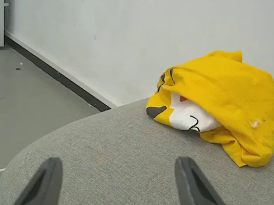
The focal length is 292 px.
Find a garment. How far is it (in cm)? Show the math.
Position in the image: (225, 96)
Endpoints: (203, 139), (244, 63)
Size in pixels = sqrt((244 - 203)**2 + (139 - 63)**2) = 86 px
Physical size ~ 11.6 cm
Distance = focal length * physical size / size in pixels = 292 * 11.6 / 86 = 39.4 cm
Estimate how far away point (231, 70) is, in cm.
38.9
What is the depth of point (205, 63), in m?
0.409
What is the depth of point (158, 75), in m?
0.945
